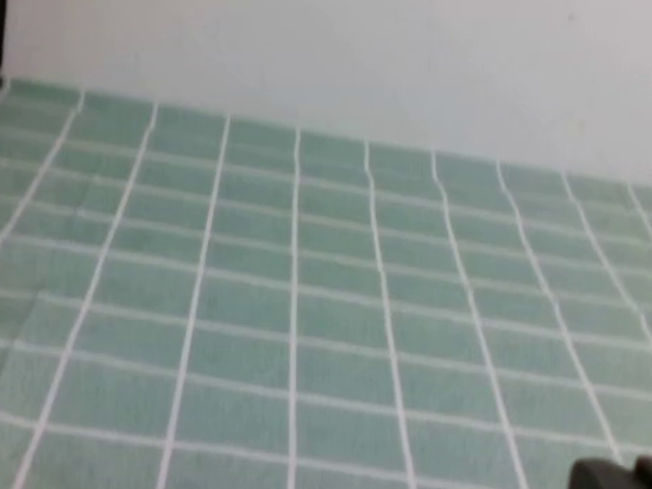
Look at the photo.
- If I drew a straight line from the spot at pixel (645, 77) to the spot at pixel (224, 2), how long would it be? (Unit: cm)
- Best guess: 27.6 centimeters.
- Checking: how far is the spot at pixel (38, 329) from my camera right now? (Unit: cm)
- The depth is 35.1 centimeters.
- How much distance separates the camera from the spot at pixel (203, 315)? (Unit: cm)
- I'd say 38.4 centimeters.
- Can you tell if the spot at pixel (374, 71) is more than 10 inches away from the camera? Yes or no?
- yes
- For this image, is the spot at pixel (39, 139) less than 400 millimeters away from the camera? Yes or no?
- no
